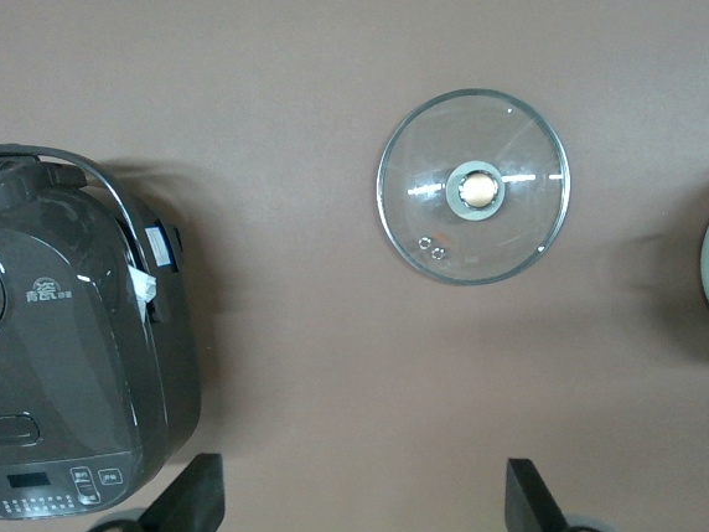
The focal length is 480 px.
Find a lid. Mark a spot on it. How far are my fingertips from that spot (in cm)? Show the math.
Where the fingertips would meet: pixel (365, 484), depth ≈ 16.4 cm
Lid: pixel (472, 186), depth ≈ 57.1 cm
Ahead = object depth − fingertip depth = 57.1 − 16.4 = 40.7 cm
Right of the fingertips ≈ 10.2 cm
Down from the fingertips ≈ -20.1 cm
Total distance = √(ahead² + right² + down²) = √(40.7² + 10.2² + (-20.1)²) = 46.5 cm
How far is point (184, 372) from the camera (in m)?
0.568
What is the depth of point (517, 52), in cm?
57.6
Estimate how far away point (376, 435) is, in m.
0.673
